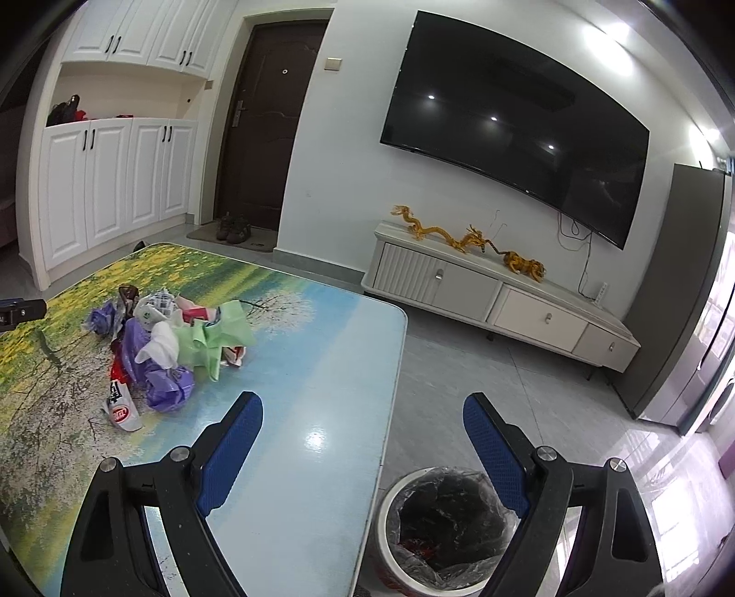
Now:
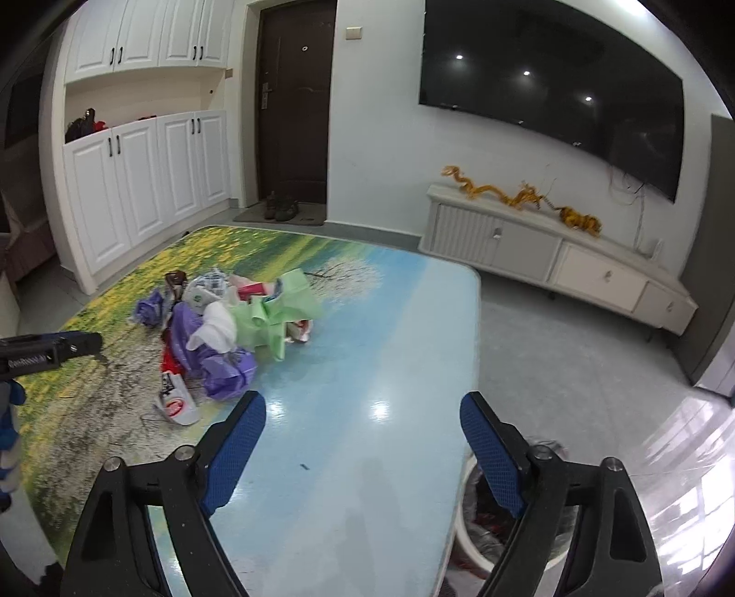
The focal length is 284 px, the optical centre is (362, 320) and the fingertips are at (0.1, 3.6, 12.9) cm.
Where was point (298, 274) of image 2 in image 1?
[236, 305]
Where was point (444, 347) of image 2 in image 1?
[364, 382]
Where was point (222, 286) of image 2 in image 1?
[169, 307]
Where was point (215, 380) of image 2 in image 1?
[158, 392]
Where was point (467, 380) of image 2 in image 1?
[385, 415]
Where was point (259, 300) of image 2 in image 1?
[201, 324]
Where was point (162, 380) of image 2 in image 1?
[110, 387]
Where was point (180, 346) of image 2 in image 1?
[128, 358]
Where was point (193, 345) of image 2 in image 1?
[141, 359]
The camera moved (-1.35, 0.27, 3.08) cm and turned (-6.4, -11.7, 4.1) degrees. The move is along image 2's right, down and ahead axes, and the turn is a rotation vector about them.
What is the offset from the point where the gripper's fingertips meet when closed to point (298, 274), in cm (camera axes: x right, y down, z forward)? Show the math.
In image 1: (236, 305)
Lens distortion: small
Without the rotation = (236, 305) rotated by (6.4, 11.7, -4.1) degrees = (298, 281)
Parallax in y = 281 − 274 = 7 px, too small to triangulate
Estimated depth ≈ 23.5 cm
Right of the camera = (x − centre x) × depth / focal length = (298 − 362) × 23.5 / 284 = -5.3 cm
Down from the camera = (y − centre y) × depth / focal length = (274 − 320) × 23.5 / 284 = -3.8 cm
Offset = (right, down, depth) − fingertips = (-5.3, -3.8, 23.5) − (0.1, 3.6, 12.9) = (-5.4, -7.4, 10.6) cm
Between the fingers? no
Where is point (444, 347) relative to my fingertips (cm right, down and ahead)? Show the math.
In image 1: (364, 382)
Lens distortion: too large to triangulate
Estimated depth ≈ 28.3 cm
Right of the camera ≈ 8.4 cm
Down from the camera ≈ 2.8 cm
Offset = (right, down, depth) − fingertips = (8.4, 2.8, 28.3) − (0.1, 3.6, 12.9) = (8.3, -0.8, 15.4) cm
Between the fingers? no
